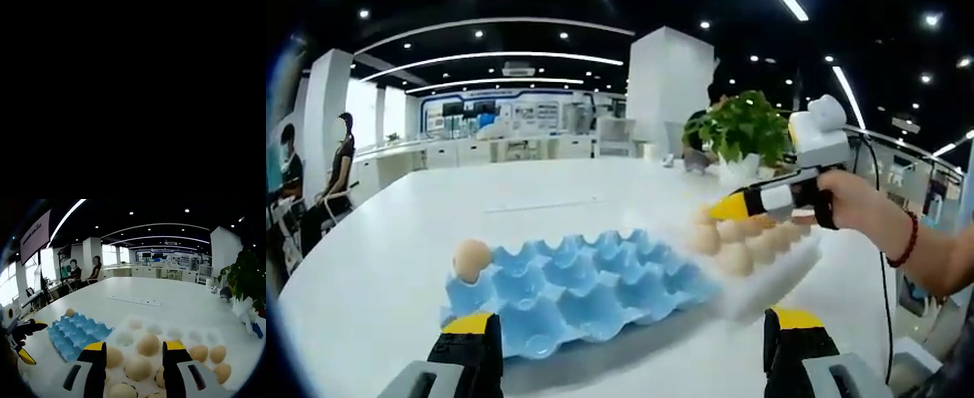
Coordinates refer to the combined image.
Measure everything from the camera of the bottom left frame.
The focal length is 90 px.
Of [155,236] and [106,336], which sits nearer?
[106,336]

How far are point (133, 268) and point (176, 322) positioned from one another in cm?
272.8

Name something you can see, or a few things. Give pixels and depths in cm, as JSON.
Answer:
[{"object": "white foam tray", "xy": [196, 335], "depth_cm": 16.2}, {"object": "smooth tan egg", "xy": [148, 344], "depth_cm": 14.1}]

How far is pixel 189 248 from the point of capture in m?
4.604

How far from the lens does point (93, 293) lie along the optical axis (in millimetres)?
572

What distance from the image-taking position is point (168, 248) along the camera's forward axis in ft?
17.747

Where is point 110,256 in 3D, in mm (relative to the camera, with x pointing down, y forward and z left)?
(-3303, 5496, 1753)

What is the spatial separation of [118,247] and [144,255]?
7.058 ft

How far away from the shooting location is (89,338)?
0.181 m

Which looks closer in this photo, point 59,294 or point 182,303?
point 182,303

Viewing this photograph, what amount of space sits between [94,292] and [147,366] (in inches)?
23.57

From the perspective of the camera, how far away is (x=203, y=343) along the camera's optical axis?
13.7 cm

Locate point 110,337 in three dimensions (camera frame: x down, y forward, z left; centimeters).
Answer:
(8.2, 18.1, 5.3)

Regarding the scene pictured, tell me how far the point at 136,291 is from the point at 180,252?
6.915 meters

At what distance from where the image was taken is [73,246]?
3329 mm

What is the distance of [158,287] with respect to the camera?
2.057ft

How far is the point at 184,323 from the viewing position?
252mm

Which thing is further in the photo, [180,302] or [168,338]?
[180,302]
